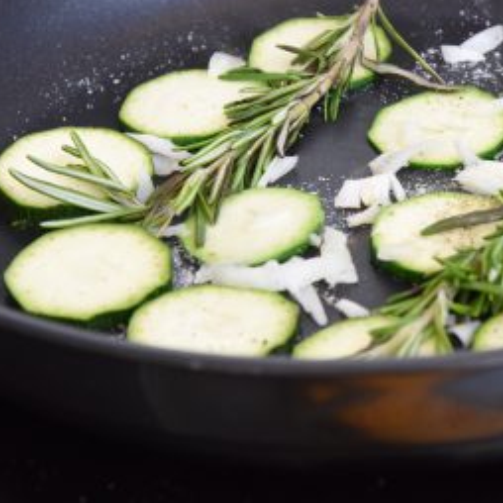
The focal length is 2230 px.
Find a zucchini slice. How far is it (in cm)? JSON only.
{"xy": [216, 321], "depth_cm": 56.0}
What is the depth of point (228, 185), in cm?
62.1
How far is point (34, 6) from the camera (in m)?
0.685
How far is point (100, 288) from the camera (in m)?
0.575
